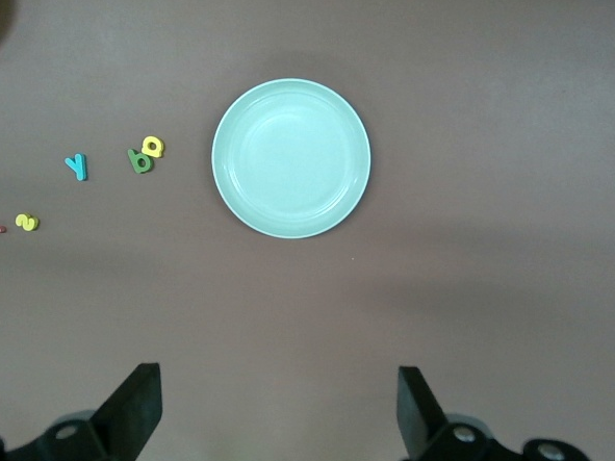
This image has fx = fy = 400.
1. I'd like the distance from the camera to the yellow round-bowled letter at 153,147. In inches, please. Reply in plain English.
The yellow round-bowled letter at 153,147 has a depth from the camera of 20.7 in.
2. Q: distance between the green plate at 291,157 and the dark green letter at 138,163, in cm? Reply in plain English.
As the crow flies, the green plate at 291,157 to the dark green letter at 138,163 is 20.2 cm.
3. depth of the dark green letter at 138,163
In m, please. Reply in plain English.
The range from the camera to the dark green letter at 138,163 is 0.528 m.
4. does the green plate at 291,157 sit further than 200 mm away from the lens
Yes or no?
Yes.
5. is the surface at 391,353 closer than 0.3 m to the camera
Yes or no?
No.
